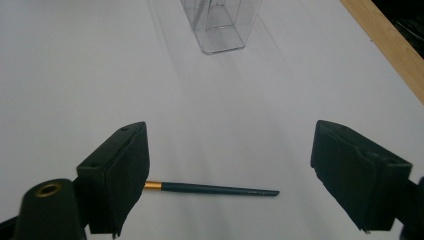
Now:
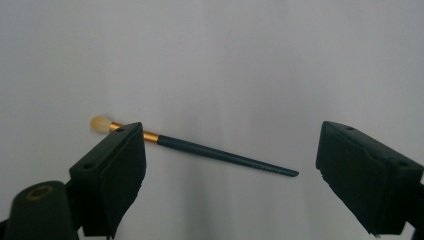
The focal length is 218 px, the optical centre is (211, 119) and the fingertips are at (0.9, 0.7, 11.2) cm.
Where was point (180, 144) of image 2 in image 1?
[180, 187]
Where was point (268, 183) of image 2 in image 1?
[257, 205]
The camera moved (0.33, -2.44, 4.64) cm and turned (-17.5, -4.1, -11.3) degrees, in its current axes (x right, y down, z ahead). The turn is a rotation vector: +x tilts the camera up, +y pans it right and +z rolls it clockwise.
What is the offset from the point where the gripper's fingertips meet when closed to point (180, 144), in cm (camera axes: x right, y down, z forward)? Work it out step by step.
Match in image 1: (180, 187)
Lens distortion: small
With the camera's turn undone = (180, 187) rotated by (17.5, 4.1, 11.3) degrees = (191, 113)
Disparity in y = 113 − 144 = -31 px
Pixels from centre = 113 − 119 = -6 px
Depth = (focal length × move down − pixels from centre × move ahead) / disparity = (218 × (-2.44) − (-6) × 4.64) / (-31) = (-531.92 − (-27.84)) / (-31) = -504.08 / (-31) = 16.3 cm
Right of the camera = (x − centre x) × depth / focal length = (180 − 211) × 16.3 / 218 = -2.3 cm
Down from the camera = (y − centre y) × depth / focal length = (144 − 119) × 16.3 / 218 = 1.9 cm
Offset = (right, down, depth) − fingertips = (-2.3, 1.9, 16.3) − (0.9, 0.7, 11.2) = (-3.2, 1.2, 5.1) cm
If I closed now, would that point be between the fingertips? no
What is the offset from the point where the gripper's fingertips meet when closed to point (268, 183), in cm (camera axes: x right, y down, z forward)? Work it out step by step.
Match in image 1: (257, 205)
Lens distortion: small
With the camera's turn undone = (257, 205) rotated by (17.5, 4.1, 11.3) degrees = (259, 144)
Disparity in y = 144 − 183 = -39 px
Pixels from centre = 144 − 119 = 25 px
Depth = (focal length × move down − pixels from centre × move ahead) / disparity = (218 × (-2.44) − 25 × 4.64) / (-39) = (-531.92 − 116) / (-39) = -647.92 / (-39) = 16.6 cm
Right of the camera = (x − centre x) × depth / focal length = (268 − 211) × 16.6 / 218 = 4.3 cm
Down from the camera = (y − centre y) × depth / focal length = (183 − 119) × 16.6 / 218 = 4.9 cm
Offset = (right, down, depth) − fingertips = (4.3, 4.9, 16.6) − (0.9, 0.7, 11.2) = (3.4, 4.2, 5.4) cm
If I closed now, would that point be between the fingertips? no
